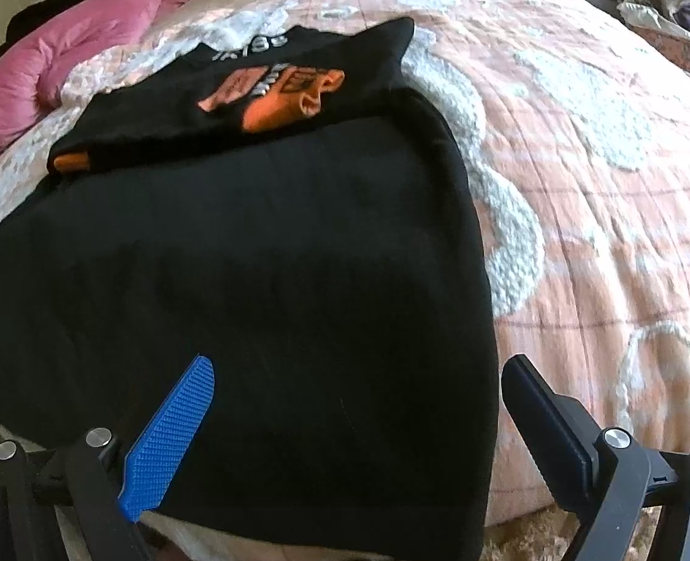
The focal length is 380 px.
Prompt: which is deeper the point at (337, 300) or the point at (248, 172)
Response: point at (248, 172)

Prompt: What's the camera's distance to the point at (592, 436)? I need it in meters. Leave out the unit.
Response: 0.068

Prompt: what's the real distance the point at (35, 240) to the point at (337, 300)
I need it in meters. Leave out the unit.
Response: 0.263

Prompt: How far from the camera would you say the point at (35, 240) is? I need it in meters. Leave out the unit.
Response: 0.232

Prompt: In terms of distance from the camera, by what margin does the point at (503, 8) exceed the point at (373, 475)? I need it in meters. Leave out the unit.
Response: 0.236

